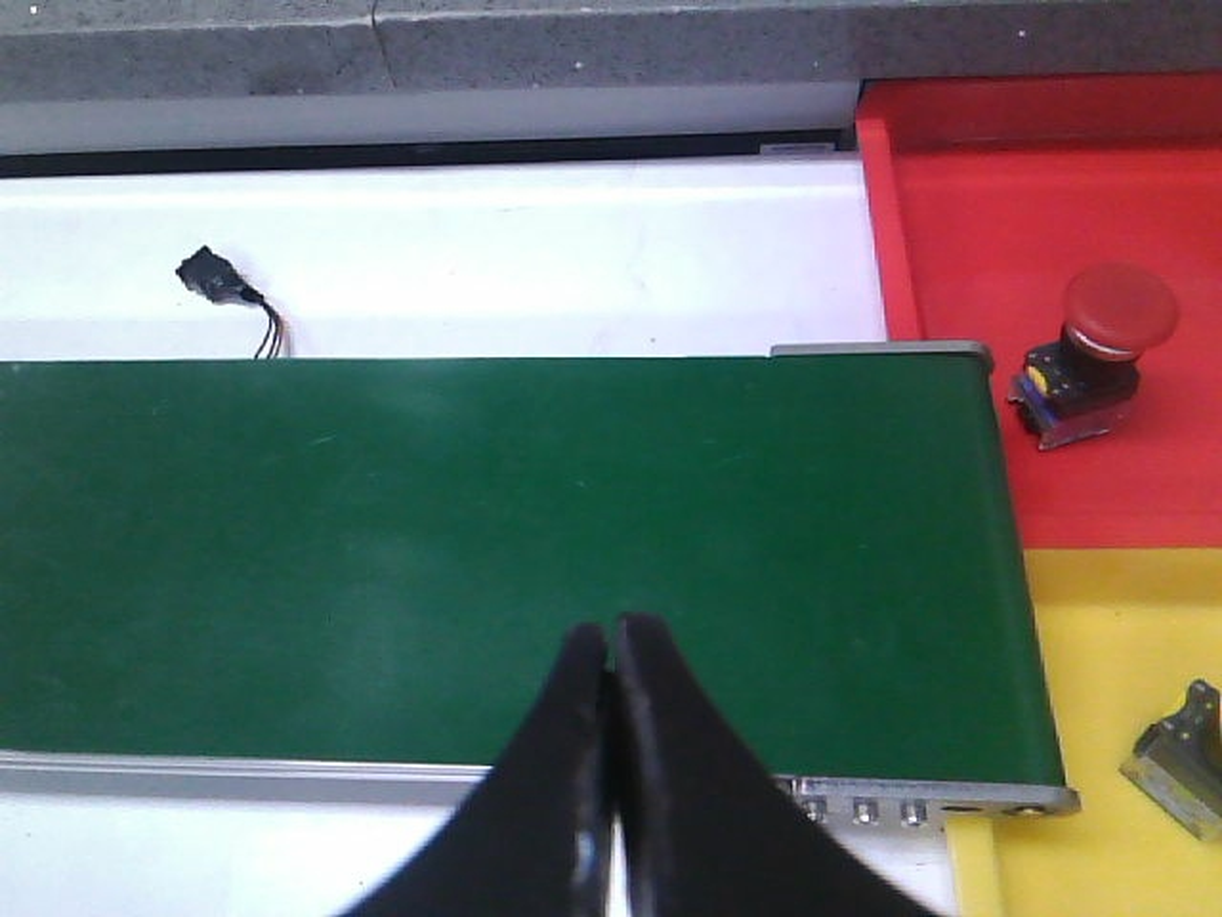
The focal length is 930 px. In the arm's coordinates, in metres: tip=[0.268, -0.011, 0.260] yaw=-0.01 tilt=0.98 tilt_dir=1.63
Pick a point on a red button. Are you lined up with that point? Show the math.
Red button: pixel (1117, 304)
Going straight down, the gripper lands at: (694, 911)
Offset right in the picture ~ 0.161 m
Offset up in the picture ~ 0.181 m
Picture right, in the arm's axes = (cos(yaw), sin(yaw)) = (cos(-0.01), sin(-0.01)) = (1.000, -0.010)
Picture up, in the arm's axes = (-sin(yaw), cos(yaw)) = (0.010, 1.000)
Move = offset right * picture right + offset up * picture up = 0.161 * (1.000, -0.010) + 0.181 * (0.010, 1.000) = (0.163, 0.179) m
Target = tip + move = (0.268, -0.011) + (0.163, 0.179) = (0.431, 0.168) m
Distance to move = sqrt(0.163**2 + 0.179**2) = 0.242 m
Lined up (within 0.02 m)? 0.242 >= 0.02, so no
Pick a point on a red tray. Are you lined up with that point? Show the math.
Red tray: pixel (1012, 186)
Going straight down, the gripper lands at: (694, 911)
Offset right in the picture ~ 0.175 m
Offset up in the picture ~ 0.314 m
Picture right, in the arm's axes = (cos(yaw), sin(yaw)) = (cos(-0.01), sin(-0.01)) = (1.000, -0.010)
Picture up, in the arm's axes = (-sin(yaw), cos(yaw)) = (0.010, 1.000)
Move = offset right * picture right + offset up * picture up = 0.175 * (1.000, -0.010) + 0.314 * (0.010, 1.000) = (0.178, 0.312) m
Target = tip + move = (0.268, -0.011) + (0.178, 0.312) = (0.446, 0.301) m
Distance to move = sqrt(0.178**2 + 0.312**2) = 0.359 m
Lined up (within 0.02 m)? 0.359 >= 0.02, so no
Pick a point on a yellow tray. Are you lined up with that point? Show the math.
Yellow tray: pixel (1131, 619)
Going straight down, the gripper lands at: (694, 911)
Offset right in the picture ~ 0.163 m
Offset up in the picture ~ 0.097 m
Picture right, in the arm's axes = (cos(yaw), sin(yaw)) = (cos(-0.01), sin(-0.01)) = (1.000, -0.010)
Picture up, in the arm's axes = (-sin(yaw), cos(yaw)) = (0.010, 1.000)
Move = offset right * picture right + offset up * picture up = 0.163 * (1.000, -0.010) + 0.097 * (0.010, 1.000) = (0.164, 0.095) m
Target = tip + move = (0.268, -0.011) + (0.164, 0.095) = (0.432, 0.084) m
Distance to move = sqrt(0.164**2 + 0.095**2) = 0.190 m
Lined up (within 0.02 m)? 0.190 >= 0.02, so no
